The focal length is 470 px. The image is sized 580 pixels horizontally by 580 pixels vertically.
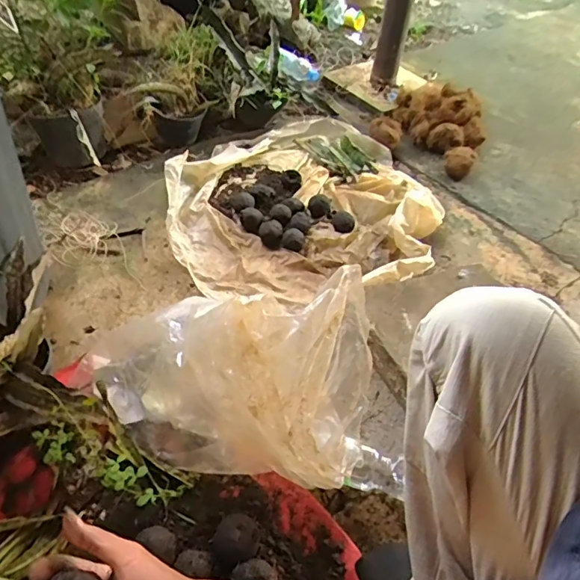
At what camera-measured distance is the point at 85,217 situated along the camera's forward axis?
105.0cm

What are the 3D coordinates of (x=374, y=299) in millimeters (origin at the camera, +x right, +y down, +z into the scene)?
(153, 17, 853)

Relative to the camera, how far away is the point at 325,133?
136.5 centimetres

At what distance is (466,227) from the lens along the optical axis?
1137 mm

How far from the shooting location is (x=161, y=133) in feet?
4.047

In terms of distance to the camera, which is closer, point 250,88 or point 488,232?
point 488,232

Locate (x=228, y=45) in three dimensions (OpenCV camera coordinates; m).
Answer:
(-0.162, -0.639, 1.241)

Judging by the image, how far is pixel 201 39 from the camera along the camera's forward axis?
1.230 metres

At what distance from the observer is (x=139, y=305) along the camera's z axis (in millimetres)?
911

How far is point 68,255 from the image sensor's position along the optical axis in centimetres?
97.6

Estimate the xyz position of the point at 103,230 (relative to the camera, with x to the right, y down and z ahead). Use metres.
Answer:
(-0.405, -0.129, 1.029)

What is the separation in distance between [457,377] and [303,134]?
113.2 cm

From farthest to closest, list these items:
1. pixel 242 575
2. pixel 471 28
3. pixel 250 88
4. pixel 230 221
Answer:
pixel 471 28
pixel 250 88
pixel 230 221
pixel 242 575

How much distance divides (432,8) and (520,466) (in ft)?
8.157

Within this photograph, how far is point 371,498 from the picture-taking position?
2.286ft

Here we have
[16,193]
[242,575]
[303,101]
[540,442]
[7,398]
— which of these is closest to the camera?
[540,442]

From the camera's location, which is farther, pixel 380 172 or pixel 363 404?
pixel 380 172

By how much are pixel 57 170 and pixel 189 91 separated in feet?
1.292

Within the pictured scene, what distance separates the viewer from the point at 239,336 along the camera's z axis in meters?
0.543

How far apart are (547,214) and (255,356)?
0.980 meters

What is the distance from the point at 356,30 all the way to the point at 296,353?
1887mm

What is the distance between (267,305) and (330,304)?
74 millimetres
